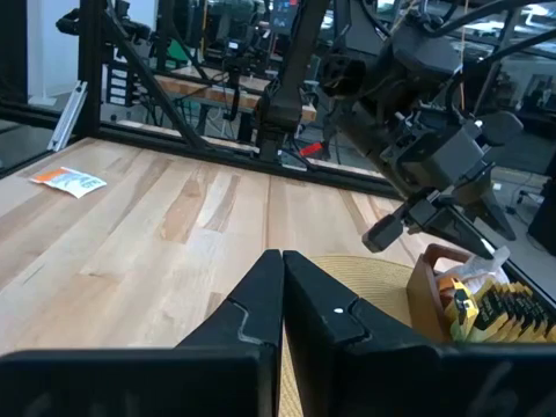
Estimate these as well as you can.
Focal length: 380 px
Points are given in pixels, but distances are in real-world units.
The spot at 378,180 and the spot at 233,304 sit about 28.9in from each other.
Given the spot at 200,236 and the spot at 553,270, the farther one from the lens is the spot at 553,270.
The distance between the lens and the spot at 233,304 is 2.8in.
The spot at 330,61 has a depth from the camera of 15.5in.
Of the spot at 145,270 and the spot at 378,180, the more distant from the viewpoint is the spot at 378,180.
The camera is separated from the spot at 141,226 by 17.6in.
